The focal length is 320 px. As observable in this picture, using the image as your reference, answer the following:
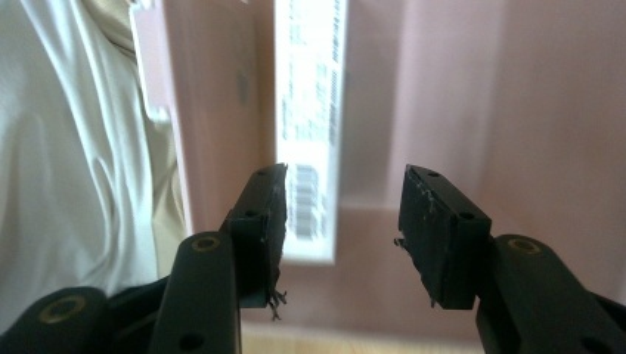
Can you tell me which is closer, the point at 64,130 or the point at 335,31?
the point at 335,31

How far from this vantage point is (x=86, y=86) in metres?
0.251

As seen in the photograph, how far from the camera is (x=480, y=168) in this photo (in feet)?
0.737

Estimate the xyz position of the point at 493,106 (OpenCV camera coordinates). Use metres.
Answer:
(0.120, -0.046, 0.211)

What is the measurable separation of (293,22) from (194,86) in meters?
0.047

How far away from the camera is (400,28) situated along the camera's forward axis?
0.206 meters

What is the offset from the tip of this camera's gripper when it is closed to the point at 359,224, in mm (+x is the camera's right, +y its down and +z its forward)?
(27, 30, 131)

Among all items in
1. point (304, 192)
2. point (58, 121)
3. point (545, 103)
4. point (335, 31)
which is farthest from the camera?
point (58, 121)

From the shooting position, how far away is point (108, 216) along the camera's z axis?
0.294 metres

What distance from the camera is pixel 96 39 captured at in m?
0.251

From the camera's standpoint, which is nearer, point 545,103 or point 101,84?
point 545,103

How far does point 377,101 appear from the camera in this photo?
0.726 feet

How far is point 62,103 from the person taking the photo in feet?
0.802

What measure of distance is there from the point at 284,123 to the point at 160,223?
0.229 meters

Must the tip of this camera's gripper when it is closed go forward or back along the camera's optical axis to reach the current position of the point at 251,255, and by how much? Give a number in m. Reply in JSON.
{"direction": "back", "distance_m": 0.035}

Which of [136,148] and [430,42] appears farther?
[136,148]

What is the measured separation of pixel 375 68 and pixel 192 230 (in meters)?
0.158

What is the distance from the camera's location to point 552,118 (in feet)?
0.668

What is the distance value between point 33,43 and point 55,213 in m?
0.130

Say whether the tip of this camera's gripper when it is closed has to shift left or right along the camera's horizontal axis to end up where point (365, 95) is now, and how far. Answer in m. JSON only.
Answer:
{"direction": "right", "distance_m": 0.028}

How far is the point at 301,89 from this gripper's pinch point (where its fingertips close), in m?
0.052

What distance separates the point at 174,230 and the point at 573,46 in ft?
1.131

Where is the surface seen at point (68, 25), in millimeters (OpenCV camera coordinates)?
(-184, -114, 240)

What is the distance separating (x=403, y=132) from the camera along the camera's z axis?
0.226 m

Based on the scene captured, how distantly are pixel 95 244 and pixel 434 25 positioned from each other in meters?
0.336

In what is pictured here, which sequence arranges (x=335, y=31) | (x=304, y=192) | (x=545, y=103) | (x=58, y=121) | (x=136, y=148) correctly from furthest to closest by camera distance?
(x=136, y=148) > (x=58, y=121) > (x=545, y=103) > (x=304, y=192) > (x=335, y=31)

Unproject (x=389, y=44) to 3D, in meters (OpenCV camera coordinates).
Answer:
(0.050, -0.086, 0.210)
